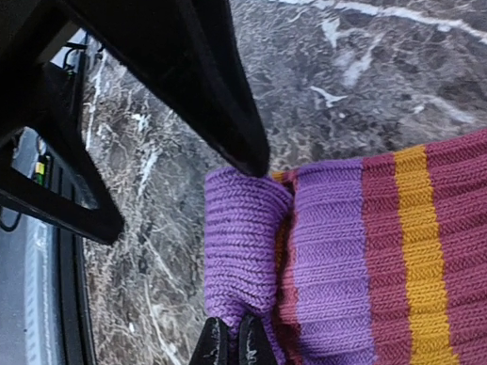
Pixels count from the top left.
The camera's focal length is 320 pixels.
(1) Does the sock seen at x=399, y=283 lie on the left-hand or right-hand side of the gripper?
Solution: right
